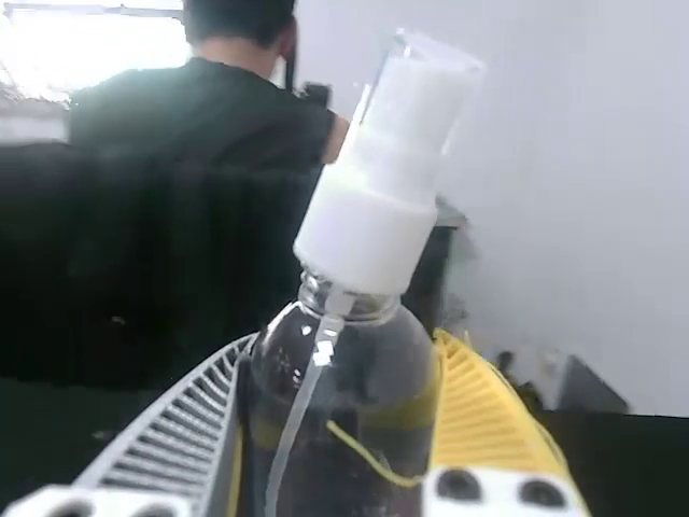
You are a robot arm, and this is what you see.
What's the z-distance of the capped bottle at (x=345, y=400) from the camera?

9.8 cm.

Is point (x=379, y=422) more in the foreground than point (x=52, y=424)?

Yes.

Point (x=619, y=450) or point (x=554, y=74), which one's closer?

Point (x=619, y=450).

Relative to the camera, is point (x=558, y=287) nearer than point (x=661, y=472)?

No.

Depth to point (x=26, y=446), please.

32.0 cm.

